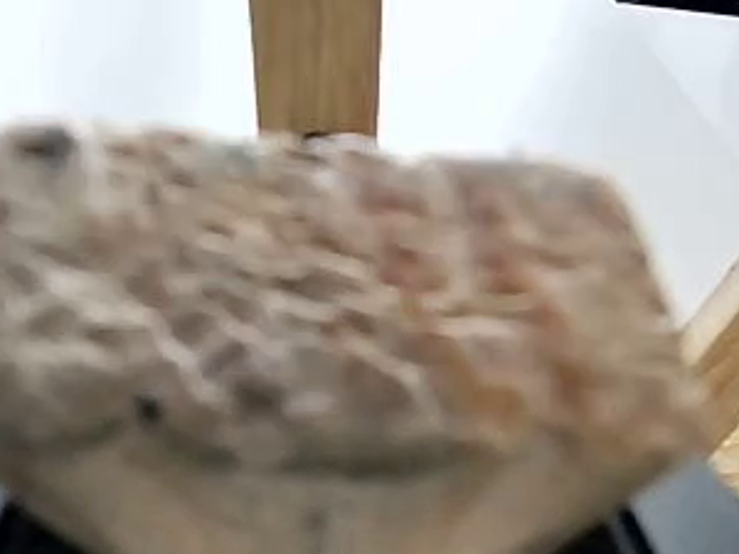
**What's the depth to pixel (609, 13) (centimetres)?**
About 57.9 cm.

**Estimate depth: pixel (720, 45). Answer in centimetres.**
About 57.2 cm.

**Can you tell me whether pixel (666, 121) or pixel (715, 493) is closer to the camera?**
Pixel (715, 493).

